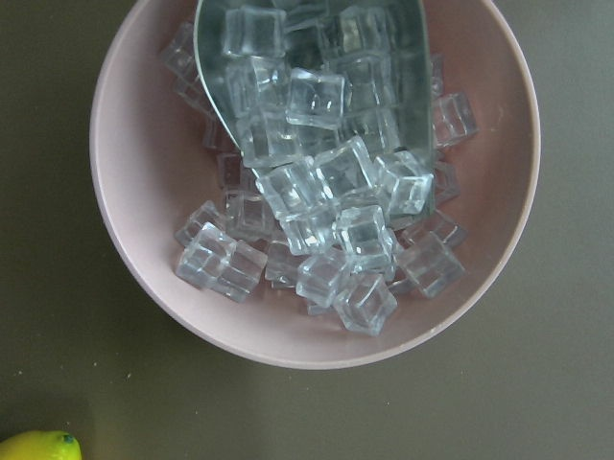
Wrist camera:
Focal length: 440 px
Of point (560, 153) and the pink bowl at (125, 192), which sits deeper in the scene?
point (560, 153)

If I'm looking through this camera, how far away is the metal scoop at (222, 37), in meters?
approximately 0.197 m

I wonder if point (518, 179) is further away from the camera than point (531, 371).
no

